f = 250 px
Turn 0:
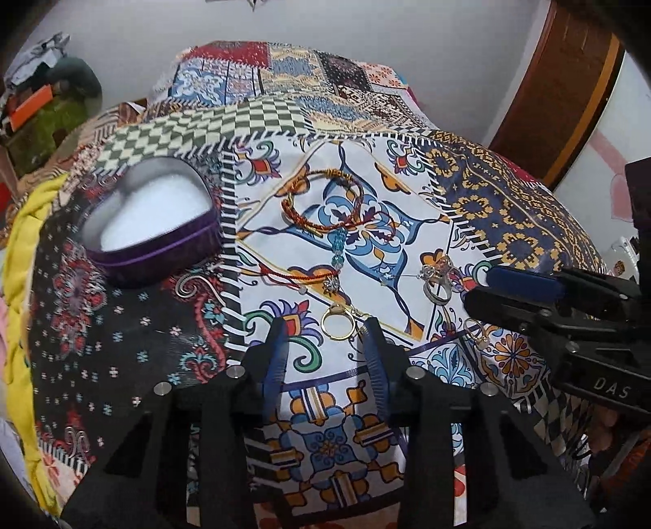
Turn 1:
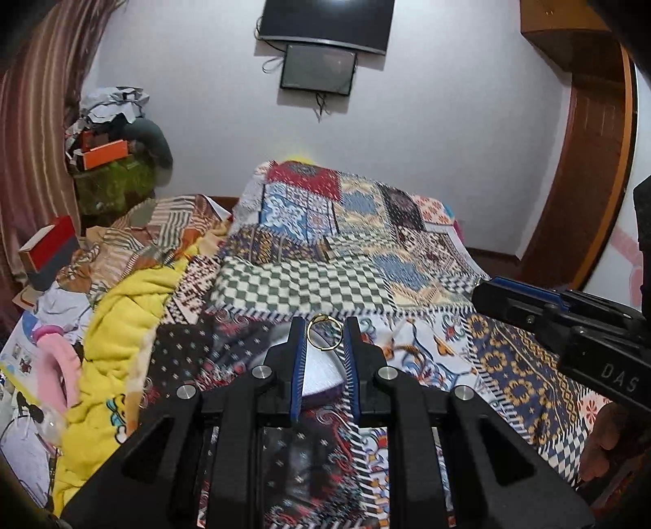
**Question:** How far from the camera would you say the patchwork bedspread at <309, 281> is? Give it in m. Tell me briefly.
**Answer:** The patchwork bedspread at <309, 281> sits about 0.372 metres away.

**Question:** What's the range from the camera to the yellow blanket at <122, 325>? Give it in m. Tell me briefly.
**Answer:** About 0.283 metres.

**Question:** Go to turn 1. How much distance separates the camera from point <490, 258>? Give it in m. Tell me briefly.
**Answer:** It's about 1.916 metres away.

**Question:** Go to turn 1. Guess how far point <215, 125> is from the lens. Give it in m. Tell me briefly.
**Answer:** Roughly 1.246 metres.

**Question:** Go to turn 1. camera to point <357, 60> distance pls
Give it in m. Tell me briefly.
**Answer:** The camera is 1.085 metres from point <357, 60>.

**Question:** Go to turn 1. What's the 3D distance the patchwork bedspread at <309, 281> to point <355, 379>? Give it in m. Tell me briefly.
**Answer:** Just about 0.294 metres.

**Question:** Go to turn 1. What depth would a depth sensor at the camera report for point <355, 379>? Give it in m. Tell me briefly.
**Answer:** I'd estimate 0.080 metres.

